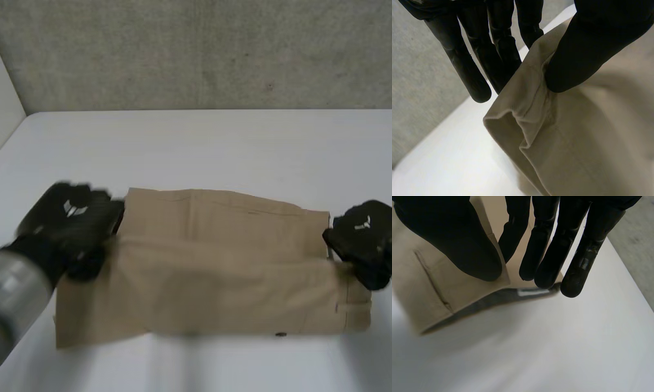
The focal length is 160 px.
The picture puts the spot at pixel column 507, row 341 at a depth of 23 cm.
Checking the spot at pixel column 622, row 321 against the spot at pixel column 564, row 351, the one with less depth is the spot at pixel column 564, row 351.
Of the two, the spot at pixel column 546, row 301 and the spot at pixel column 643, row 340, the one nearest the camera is the spot at pixel column 546, row 301.
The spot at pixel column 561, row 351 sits 28 cm from the camera.
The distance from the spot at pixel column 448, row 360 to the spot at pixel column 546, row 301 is 18 cm.
